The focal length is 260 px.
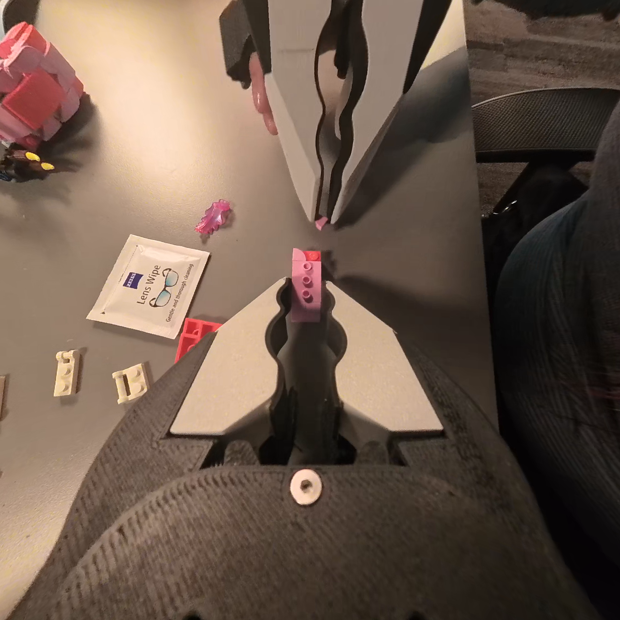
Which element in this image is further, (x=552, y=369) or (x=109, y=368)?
(x=552, y=369)

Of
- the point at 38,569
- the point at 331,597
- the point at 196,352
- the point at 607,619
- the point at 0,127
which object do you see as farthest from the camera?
the point at 607,619

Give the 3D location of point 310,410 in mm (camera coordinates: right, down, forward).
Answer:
(0, 52, 136)

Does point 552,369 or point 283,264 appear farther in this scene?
point 552,369

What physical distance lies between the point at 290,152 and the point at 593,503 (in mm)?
273

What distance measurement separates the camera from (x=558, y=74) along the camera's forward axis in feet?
3.861

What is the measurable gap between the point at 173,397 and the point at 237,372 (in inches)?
0.71

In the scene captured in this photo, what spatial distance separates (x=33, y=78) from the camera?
155 mm

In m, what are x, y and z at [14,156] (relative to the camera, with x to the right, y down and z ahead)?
(-0.176, -0.091, 0.155)

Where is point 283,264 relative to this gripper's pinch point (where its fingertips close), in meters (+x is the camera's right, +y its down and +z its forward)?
(-0.016, -0.013, 0.007)

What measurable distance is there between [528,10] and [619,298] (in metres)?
0.234

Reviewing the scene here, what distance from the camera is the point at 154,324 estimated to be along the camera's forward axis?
143mm

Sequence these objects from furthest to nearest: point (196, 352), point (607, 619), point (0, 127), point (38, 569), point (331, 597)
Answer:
point (607, 619), point (0, 127), point (38, 569), point (196, 352), point (331, 597)

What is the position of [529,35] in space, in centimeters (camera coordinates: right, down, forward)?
(104.9, -131.2, 124.4)

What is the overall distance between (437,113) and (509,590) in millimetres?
260

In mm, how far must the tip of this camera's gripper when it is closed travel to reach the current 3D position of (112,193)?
142

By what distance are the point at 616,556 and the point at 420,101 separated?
0.340 metres

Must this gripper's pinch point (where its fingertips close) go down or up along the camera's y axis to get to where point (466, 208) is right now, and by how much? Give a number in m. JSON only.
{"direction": "up", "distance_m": 0.053}

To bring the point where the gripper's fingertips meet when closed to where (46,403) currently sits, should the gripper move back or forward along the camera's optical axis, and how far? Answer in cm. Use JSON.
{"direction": "back", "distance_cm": 2.1}

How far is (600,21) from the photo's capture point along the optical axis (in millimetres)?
1287

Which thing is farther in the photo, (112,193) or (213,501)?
(112,193)

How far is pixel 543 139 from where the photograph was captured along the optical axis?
0.933 ft

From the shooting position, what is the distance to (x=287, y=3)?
9.8 centimetres

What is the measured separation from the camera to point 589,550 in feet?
0.628

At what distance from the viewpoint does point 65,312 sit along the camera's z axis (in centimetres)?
14.5

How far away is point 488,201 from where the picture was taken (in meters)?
1.010

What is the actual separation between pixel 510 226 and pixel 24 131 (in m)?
0.406
